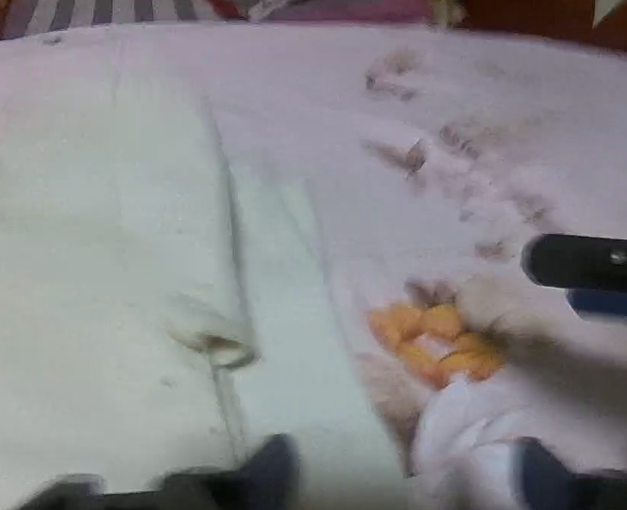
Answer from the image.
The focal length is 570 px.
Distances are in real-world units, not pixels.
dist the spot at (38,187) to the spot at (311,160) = 175 millimeters
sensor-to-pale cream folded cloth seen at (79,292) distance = 250 millimeters
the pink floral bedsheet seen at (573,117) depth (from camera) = 514 millimeters
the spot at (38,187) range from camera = 300 millimeters
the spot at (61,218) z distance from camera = 285 millimeters
